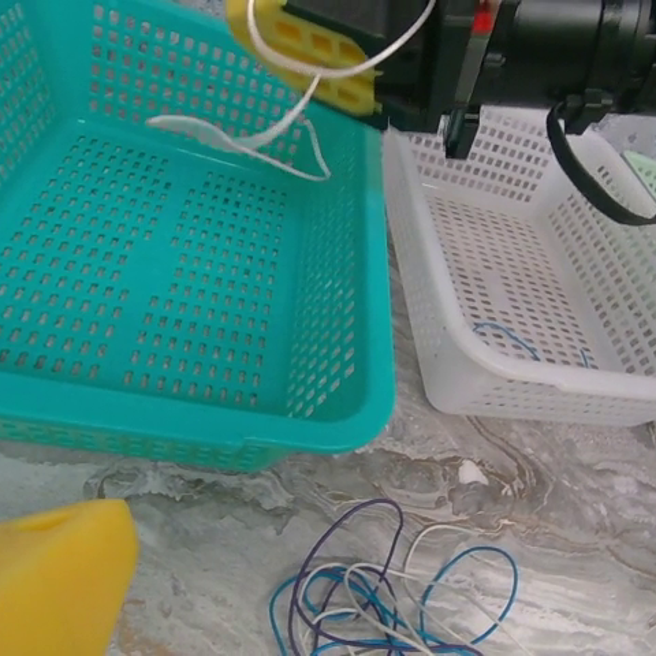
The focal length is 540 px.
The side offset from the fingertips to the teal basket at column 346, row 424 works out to 2.2 cm to the left.
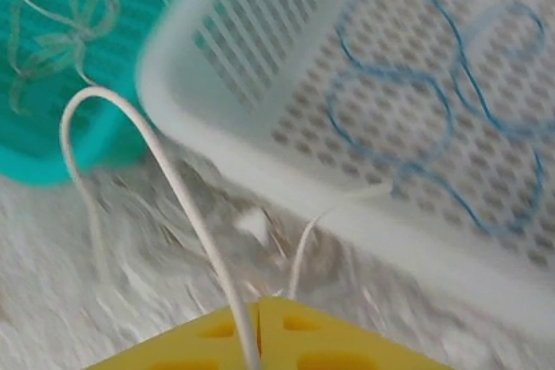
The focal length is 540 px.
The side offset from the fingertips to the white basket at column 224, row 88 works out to 1.5 cm to the left.
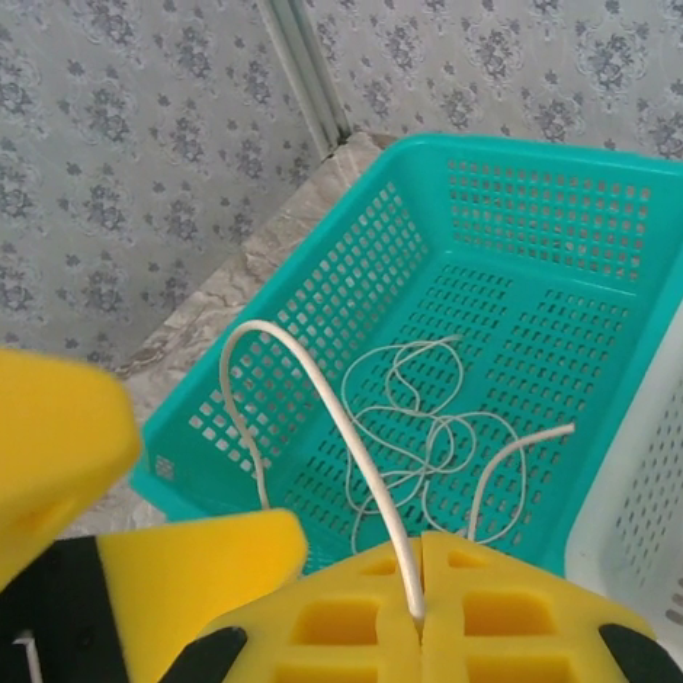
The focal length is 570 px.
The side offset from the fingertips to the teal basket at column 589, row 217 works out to 13.3 cm to the right.
